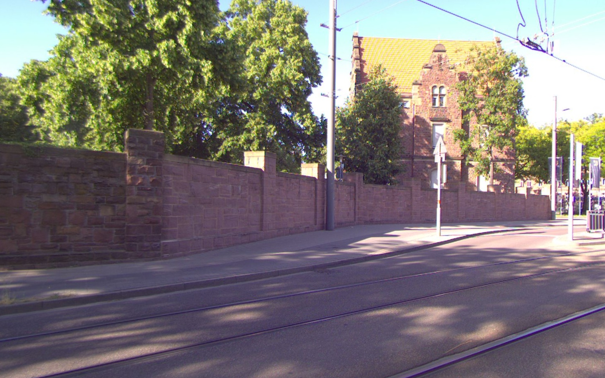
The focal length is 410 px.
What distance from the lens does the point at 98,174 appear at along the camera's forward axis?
889cm

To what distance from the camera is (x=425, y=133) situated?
140 feet

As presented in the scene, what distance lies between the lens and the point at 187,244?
33.1ft

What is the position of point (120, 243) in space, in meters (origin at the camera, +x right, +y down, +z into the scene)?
(-3.89, 1.14, 9.03)

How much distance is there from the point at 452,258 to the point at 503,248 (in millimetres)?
2997

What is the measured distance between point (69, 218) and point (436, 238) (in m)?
11.4

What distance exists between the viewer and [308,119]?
32.3 metres

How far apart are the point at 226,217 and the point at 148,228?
8.61ft

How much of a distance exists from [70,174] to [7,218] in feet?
4.29

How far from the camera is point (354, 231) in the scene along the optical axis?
15.7 m

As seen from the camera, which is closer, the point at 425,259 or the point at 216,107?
the point at 425,259

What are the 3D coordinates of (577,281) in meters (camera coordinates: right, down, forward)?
(5.19, 1.67, 7.25)

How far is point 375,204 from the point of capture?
73.0ft

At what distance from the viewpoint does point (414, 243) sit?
42.5 ft

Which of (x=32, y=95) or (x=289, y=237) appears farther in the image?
(x=32, y=95)

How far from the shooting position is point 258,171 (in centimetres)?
1295

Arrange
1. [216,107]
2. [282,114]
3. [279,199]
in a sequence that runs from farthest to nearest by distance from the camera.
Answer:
[216,107]
[282,114]
[279,199]

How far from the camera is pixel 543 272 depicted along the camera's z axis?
8.42m

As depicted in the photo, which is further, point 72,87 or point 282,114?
point 282,114

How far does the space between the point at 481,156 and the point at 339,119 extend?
1866 centimetres

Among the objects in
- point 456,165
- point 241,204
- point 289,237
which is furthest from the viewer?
point 456,165

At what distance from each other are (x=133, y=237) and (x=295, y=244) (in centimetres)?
436

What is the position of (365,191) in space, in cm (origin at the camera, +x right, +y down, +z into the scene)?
(343, 12, 2179)
